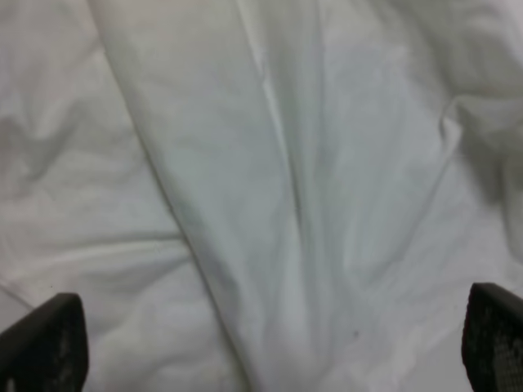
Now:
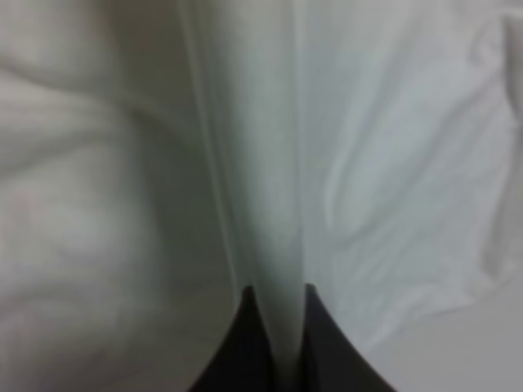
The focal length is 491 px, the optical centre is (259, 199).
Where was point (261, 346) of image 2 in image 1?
on the gripper
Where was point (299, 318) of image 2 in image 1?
on the gripper
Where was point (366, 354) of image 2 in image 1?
[402, 390]
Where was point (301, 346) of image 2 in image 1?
on the gripper
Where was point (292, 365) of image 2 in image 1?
on the gripper
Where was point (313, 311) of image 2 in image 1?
on the gripper
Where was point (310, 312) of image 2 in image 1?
on the gripper
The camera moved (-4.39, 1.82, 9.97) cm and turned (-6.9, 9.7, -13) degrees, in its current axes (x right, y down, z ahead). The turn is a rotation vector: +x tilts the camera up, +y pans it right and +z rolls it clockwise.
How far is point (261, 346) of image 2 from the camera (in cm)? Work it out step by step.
Same point in image 1: it moves with the camera, so can't triangulate
Depth by eye ≈ 8.9 cm
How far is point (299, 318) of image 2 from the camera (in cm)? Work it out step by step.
Same point in image 1: it moves with the camera, so can't triangulate
Depth by eye ≈ 10.0 cm
